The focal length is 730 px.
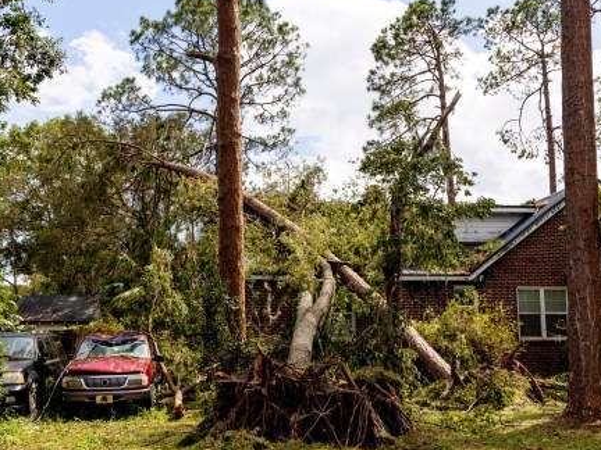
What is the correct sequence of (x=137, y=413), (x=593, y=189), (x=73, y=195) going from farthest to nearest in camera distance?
(x=73, y=195)
(x=137, y=413)
(x=593, y=189)

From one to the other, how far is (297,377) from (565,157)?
5.59 meters

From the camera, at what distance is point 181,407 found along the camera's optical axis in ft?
45.2

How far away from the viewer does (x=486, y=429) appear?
11.2 metres

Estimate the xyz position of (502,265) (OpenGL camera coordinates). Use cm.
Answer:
(621, -126, -2234)

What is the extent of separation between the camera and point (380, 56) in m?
31.5

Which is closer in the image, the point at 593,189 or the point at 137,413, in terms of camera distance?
the point at 593,189

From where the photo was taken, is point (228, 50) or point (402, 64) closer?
point (228, 50)

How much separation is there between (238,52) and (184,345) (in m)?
6.46

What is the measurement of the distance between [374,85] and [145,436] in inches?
900

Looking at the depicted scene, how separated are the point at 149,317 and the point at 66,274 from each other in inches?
827

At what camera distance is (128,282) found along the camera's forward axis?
81.1 feet

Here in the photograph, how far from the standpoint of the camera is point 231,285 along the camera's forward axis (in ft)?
47.5

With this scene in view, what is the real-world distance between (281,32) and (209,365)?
683 inches

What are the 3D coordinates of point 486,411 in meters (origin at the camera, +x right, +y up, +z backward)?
(3.03, -3.05, -11.95)

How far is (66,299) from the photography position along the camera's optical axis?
1175 inches

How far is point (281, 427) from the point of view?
33.9 feet

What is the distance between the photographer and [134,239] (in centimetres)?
2957

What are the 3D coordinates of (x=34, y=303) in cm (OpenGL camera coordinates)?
(-1072, -316, -2975)

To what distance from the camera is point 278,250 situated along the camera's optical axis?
16818 mm

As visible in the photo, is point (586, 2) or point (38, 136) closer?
point (586, 2)

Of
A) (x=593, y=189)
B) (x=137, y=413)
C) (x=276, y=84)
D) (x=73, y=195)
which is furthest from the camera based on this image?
(x=73, y=195)

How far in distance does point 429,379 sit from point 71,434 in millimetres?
7447
